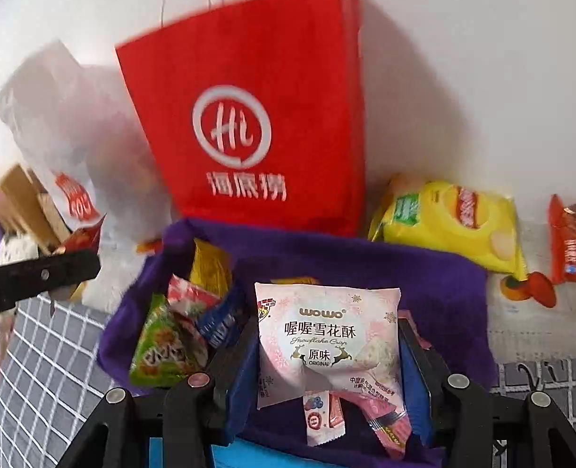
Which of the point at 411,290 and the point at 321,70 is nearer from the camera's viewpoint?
the point at 321,70

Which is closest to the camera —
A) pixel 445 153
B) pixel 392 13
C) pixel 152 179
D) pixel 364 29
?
pixel 392 13

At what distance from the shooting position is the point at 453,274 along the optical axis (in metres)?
0.244

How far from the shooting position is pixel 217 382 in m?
0.074

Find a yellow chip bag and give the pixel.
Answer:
(455, 222)

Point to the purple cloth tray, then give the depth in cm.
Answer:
(441, 288), 24.5 cm

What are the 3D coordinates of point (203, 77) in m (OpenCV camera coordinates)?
(-0.078, -0.137, 0.223)

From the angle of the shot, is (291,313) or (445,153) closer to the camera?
(291,313)

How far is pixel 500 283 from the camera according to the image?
0.257m

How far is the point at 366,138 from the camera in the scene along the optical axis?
1.077ft

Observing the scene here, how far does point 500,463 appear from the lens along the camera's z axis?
0.127 metres

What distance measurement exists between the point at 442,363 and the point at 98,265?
17.7 cm

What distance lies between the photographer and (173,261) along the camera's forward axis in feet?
1.054

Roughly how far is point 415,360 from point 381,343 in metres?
0.018

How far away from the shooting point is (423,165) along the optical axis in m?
0.326

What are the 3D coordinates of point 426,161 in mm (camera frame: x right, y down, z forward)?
(166, -92, 321)

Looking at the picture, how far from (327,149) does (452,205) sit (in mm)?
162

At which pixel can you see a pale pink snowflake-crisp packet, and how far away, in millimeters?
(328,340), 98 millimeters

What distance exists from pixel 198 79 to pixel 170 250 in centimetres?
18.8

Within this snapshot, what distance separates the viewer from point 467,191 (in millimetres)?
299

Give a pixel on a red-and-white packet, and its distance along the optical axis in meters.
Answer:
(189, 295), 0.263 meters

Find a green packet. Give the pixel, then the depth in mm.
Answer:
[163, 350], 223 mm

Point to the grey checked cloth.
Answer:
(45, 383)
